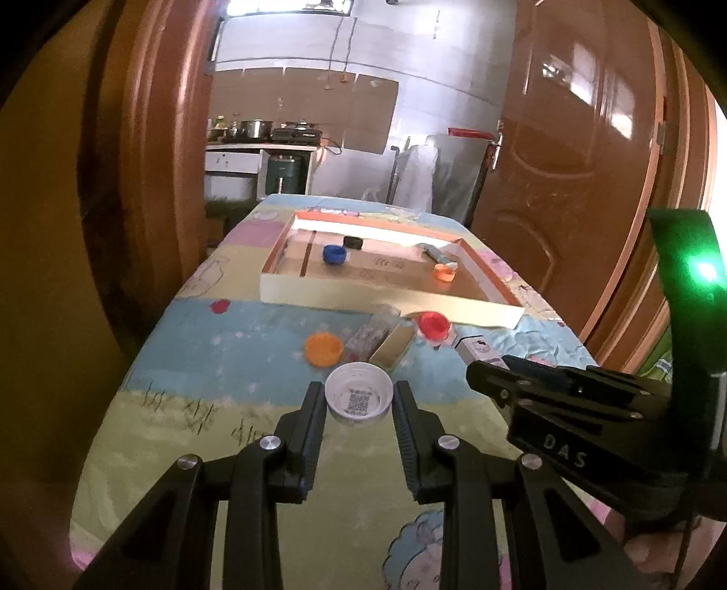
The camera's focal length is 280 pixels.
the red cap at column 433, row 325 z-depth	27 cm.
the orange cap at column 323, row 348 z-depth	22 cm.
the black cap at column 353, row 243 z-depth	40 cm.
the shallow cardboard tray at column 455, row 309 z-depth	29 cm.
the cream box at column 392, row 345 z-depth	23 cm.
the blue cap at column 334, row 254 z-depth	34 cm.
